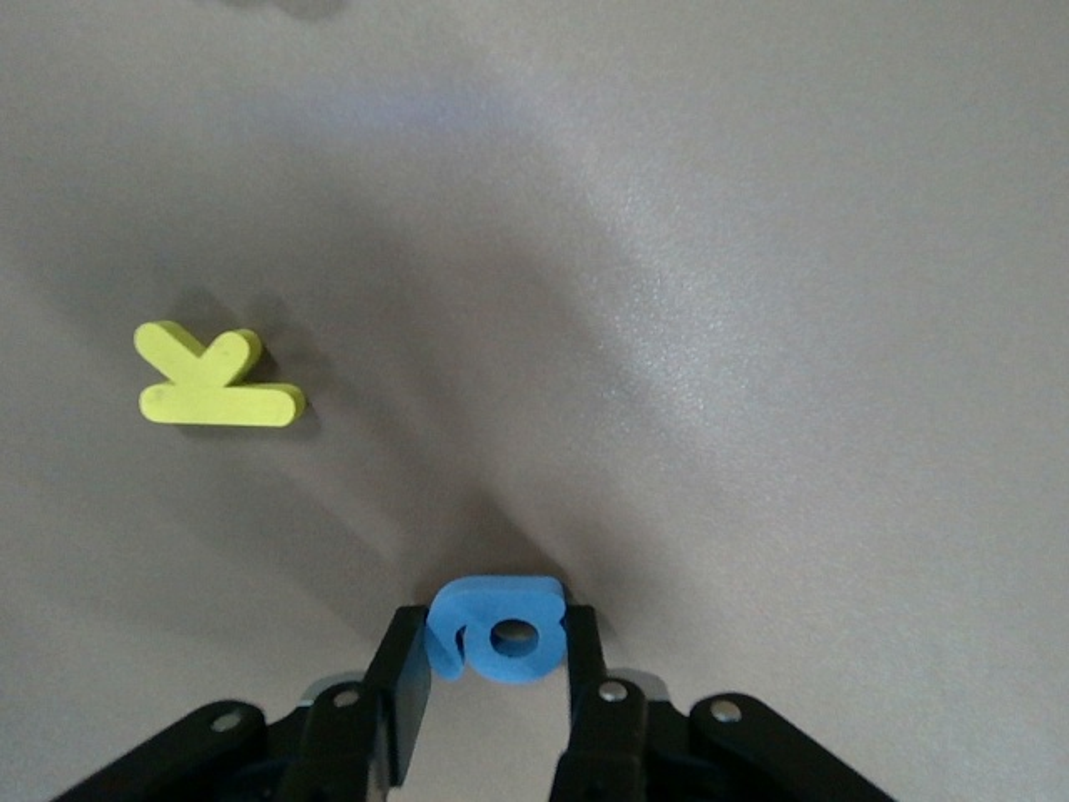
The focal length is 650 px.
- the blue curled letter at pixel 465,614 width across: 1.2 inches
